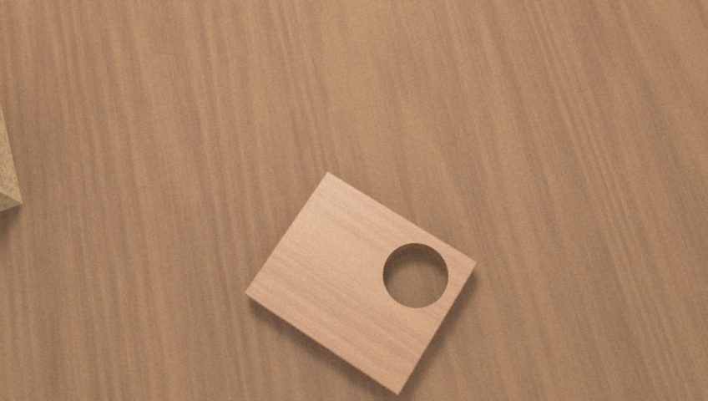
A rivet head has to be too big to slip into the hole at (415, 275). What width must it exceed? 0.030m.
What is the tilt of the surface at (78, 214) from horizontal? 0°.
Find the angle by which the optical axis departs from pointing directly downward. 16°.
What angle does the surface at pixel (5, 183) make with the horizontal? 90°.
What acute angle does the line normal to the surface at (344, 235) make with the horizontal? 90°.
